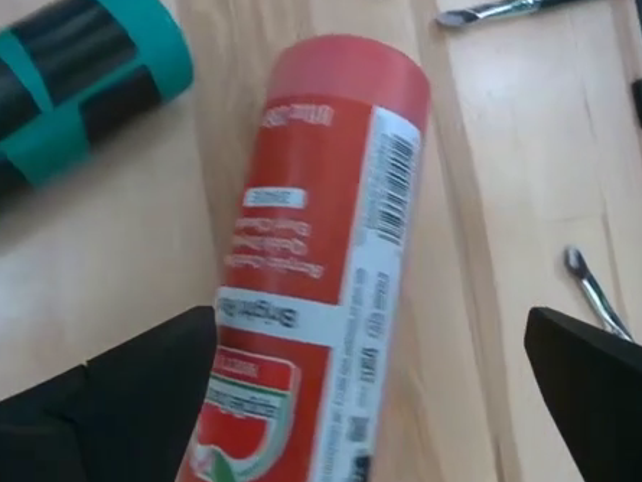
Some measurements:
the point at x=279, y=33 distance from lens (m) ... 0.162
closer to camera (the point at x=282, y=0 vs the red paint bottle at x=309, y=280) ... red paint bottle at x=309, y=280
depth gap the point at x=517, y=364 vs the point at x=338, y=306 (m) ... 0.077
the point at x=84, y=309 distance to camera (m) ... 0.132
